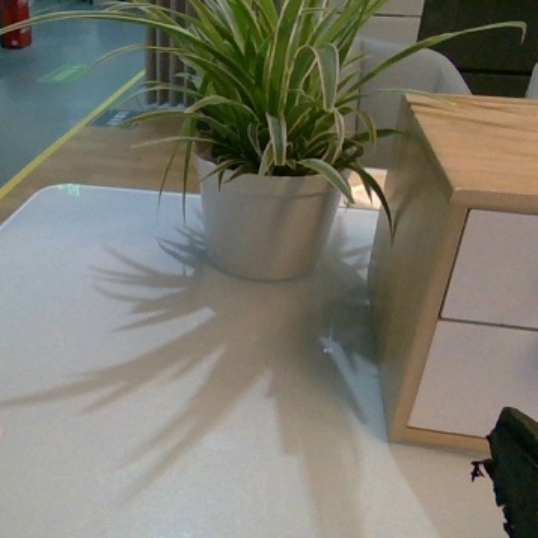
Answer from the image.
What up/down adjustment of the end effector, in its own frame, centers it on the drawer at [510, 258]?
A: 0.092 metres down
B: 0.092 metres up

A

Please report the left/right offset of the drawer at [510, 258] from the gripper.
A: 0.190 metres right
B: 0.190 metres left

A

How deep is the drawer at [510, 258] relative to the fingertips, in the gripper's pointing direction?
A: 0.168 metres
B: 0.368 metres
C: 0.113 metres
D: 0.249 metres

D

